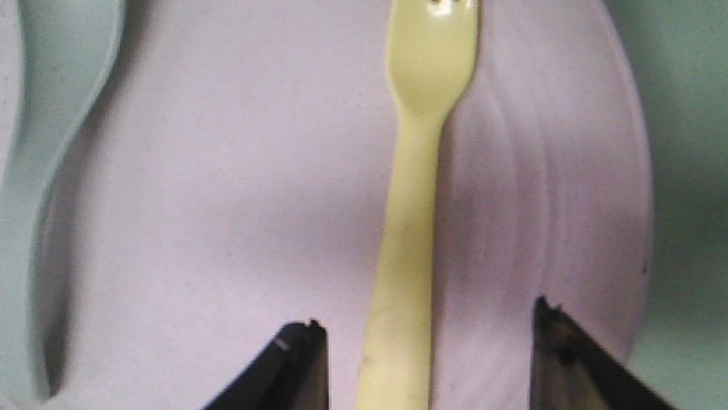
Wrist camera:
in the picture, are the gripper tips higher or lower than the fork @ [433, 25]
Lower.
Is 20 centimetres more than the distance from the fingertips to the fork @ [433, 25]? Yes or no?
Yes.
